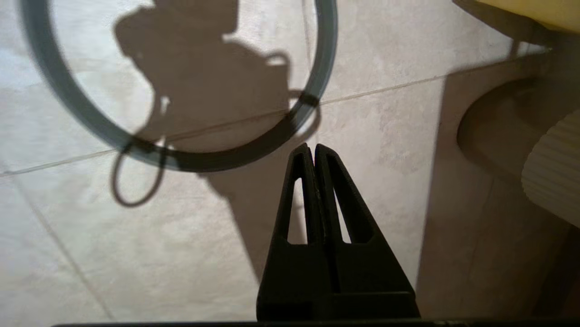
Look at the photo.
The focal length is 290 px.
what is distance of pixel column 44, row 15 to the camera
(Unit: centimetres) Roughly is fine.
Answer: 22 cm.
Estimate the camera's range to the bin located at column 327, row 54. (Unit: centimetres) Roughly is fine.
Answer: 30 cm.
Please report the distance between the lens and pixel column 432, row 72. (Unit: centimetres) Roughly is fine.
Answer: 34 cm.
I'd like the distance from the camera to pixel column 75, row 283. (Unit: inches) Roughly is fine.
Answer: 13 in.
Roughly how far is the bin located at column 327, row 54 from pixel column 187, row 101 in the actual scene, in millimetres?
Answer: 147 mm.
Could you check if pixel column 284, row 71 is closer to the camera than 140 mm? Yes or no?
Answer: No.
